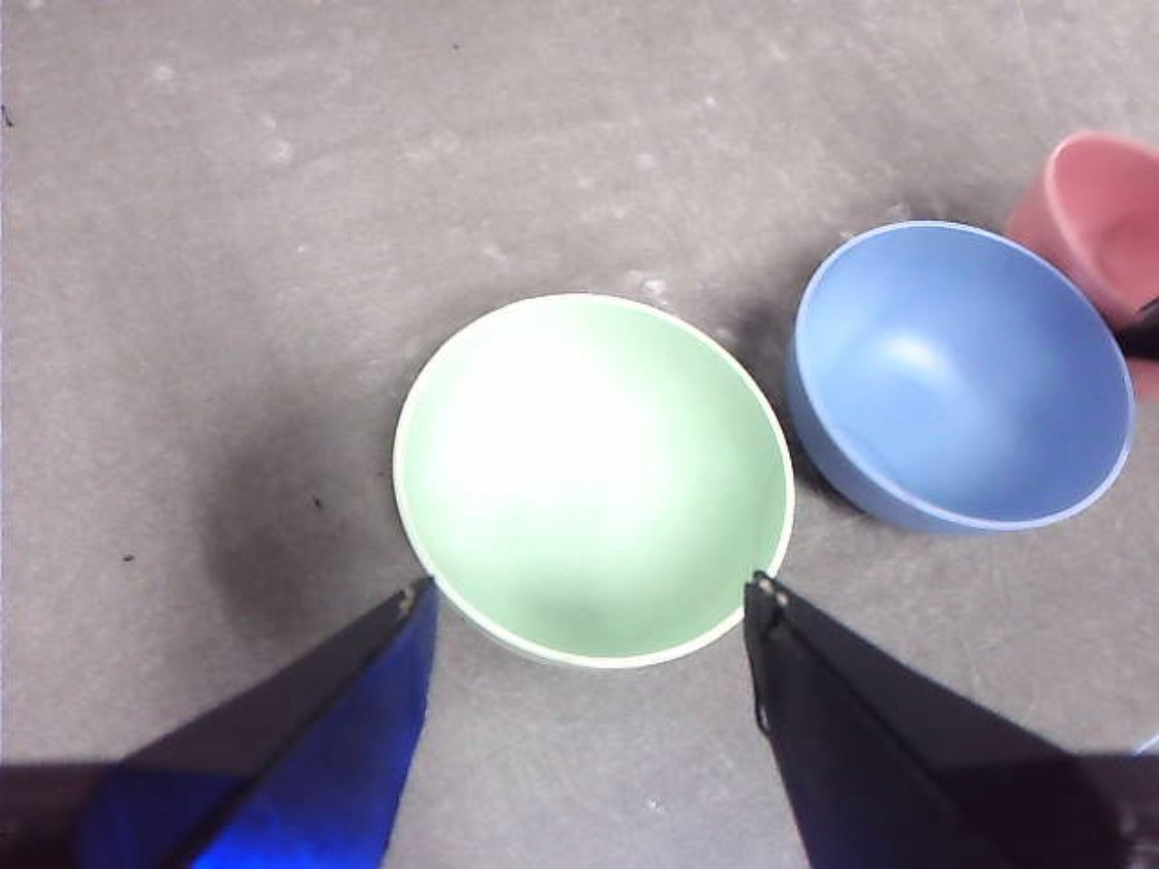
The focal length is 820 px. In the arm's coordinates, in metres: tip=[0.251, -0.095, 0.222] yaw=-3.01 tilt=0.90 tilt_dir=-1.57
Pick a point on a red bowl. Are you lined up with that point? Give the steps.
Red bowl: pixel (1094, 210)
Going straight down, the gripper lands at: (507, 788)
Gap right in the image ≈ 0.289 m
Gap up in the image ≈ 0.277 m
Image right, in the arm's axes = (cos(yaw), sin(yaw)) = (cos(-3.01), sin(-3.01)) = (-0.991, -0.131)
Image up, in the arm's axes = (-sin(yaw), cos(yaw)) = (0.131, -0.991)
Move = gap right × image right + gap up × image up = 0.289 × (-0.991, -0.131) + 0.277 × (0.131, -0.991) = (-0.250, -0.312) m
Target = tip + move = (0.251, -0.095) + (-0.250, -0.312) = (0.001, -0.407) m
Length of the move = √((-0.250)² + (-0.312)²) = 0.400 m
Lined up (within 0.02 m)? 0.400 ≥ 0.02, so no
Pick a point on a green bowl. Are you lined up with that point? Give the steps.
Green bowl: pixel (596, 482)
Going straight down, the gripper lands at: (507, 788)
Gap right in the image ≈ 0.033 m
Gap up in the image ≈ 0.128 m
Image right, in the arm's axes = (cos(yaw), sin(yaw)) = (cos(-3.01), sin(-3.01)) = (-0.991, -0.131)
Image up, in the arm's axes = (-sin(yaw), cos(yaw)) = (0.131, -0.991)
Move = gap right × image right + gap up × image up = 0.033 × (-0.991, -0.131) + 0.128 × (0.131, -0.991) = (-0.016, -0.131) m
Target = tip + move = (0.251, -0.095) + (-0.016, -0.131) = (0.235, -0.226) m
Length of the move = √((-0.016)² + (-0.131)²) = 0.132 m
Lined up (within 0.02 m)? 0.132 ≥ 0.02, so no
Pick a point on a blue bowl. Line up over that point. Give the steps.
Blue bowl: pixel (958, 372)
Going straight down, the gripper lands at: (507, 788)
Gap right in the image ≈ 0.222 m
Gap up in the image ≈ 0.202 m
Image right, in the arm's axes = (cos(yaw), sin(yaw)) = (cos(-3.01), sin(-3.01)) = (-0.991, -0.131)
Image up, in the arm's axes = (-sin(yaw), cos(yaw)) = (0.131, -0.991)
Move = gap right × image right + gap up × image up = 0.222 × (-0.991, -0.131) + 0.202 × (0.131, -0.991) = (-0.194, -0.229) m
Target = tip + move = (0.251, -0.095) + (-0.194, -0.229) = (0.057, -0.324) m
Length of the move = √((-0.194)² + (-0.229)²) = 0.300 m
Lined up to begin with (within 0.02 m)? 0.300 ≥ 0.02, so no
